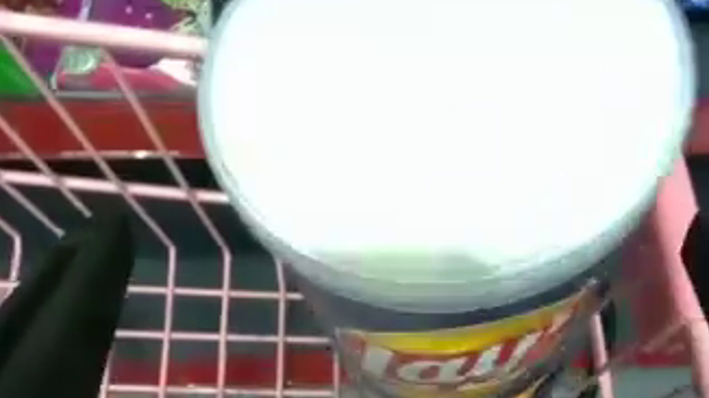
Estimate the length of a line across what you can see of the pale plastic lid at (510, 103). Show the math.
Physical size ≈ 7.2 cm
Edge pixels: (198, 103), (692, 103)
Size in the image = 692 − 198 = 494 px
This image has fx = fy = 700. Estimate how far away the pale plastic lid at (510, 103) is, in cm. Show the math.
Distance from the camera = focal length × physical size ÷ size in the image = 700 × 7.2 ÷ 494 = 10.2 cm
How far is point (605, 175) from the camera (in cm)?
9.5
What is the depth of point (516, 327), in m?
0.109
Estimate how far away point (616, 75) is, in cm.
10.0
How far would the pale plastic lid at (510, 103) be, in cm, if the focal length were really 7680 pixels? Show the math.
Distance from the camera = focal length × physical size ÷ size in the image = 7680 × 7.2 ÷ 494 = 111.9 cm
